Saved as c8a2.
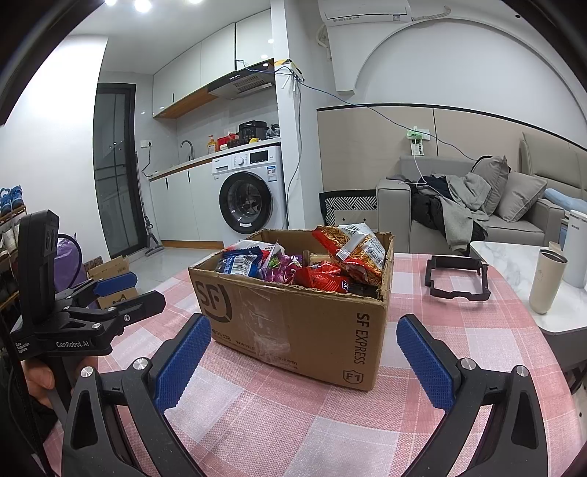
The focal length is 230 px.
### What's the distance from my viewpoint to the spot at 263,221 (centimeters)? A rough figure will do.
Somewhere near 161 cm.

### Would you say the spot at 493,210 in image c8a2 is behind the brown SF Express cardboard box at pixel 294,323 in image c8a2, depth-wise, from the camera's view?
yes

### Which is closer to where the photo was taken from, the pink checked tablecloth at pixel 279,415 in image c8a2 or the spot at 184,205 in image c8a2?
The pink checked tablecloth at pixel 279,415 in image c8a2 is closer.

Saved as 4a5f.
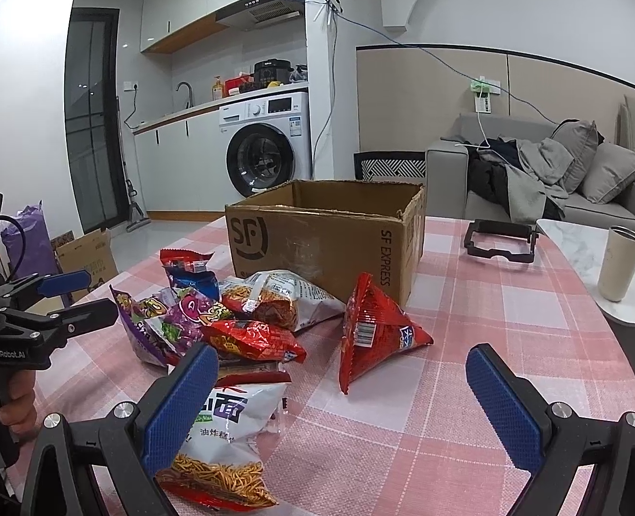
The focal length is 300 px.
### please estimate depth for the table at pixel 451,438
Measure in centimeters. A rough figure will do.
Somewhere near 15 cm.

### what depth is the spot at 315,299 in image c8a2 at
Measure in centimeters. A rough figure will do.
Approximately 15 cm.

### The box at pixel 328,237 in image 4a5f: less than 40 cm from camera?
yes

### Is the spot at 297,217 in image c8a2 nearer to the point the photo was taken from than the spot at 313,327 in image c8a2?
no

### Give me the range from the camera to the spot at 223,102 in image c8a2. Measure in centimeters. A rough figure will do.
The camera is 192 cm from the spot at 223,102 in image c8a2.

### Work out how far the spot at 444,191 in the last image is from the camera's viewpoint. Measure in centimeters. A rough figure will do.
I'd say 123 cm.

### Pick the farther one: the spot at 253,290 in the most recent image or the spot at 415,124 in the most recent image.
The spot at 415,124 in the most recent image is further.

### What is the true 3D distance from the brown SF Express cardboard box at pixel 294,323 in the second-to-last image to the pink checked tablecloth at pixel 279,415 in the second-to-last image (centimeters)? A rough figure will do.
roughly 8 cm

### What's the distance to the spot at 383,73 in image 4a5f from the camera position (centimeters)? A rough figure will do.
184 cm or so.

